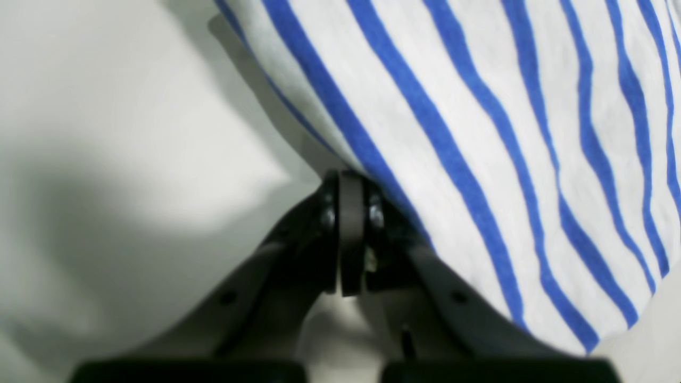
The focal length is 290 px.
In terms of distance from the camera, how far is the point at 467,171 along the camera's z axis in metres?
0.116

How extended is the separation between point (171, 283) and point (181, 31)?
0.096 m

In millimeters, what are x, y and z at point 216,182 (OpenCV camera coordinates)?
(-51, -5, 114)

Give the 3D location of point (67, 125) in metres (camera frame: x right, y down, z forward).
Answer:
(-0.099, -0.024, 0.101)

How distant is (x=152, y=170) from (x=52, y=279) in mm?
56

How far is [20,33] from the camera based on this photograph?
0.312 feet

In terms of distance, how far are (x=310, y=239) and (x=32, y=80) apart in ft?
0.368

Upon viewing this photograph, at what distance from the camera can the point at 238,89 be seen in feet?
0.368

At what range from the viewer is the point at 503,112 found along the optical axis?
4.68 inches

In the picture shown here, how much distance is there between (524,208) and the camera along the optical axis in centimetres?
12.7

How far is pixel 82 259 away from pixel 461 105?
156 mm

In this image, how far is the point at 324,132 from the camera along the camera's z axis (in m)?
0.106

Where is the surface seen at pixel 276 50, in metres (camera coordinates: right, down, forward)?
(-0.023, -0.048, 0.097)

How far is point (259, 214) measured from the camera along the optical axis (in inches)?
4.66

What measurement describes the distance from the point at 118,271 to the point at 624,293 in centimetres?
23.4

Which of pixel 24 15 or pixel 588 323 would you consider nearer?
pixel 24 15

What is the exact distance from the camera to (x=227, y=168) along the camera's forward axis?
0.374 ft

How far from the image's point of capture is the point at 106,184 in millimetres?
105

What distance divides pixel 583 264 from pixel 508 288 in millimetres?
50

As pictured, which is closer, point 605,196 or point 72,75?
point 72,75
